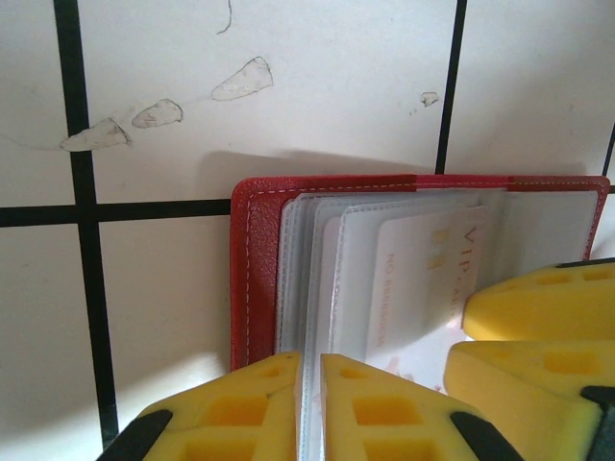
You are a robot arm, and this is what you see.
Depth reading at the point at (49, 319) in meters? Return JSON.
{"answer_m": 0.082}

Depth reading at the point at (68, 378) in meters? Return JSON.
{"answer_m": 0.086}

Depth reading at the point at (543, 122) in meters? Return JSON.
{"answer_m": 0.139}

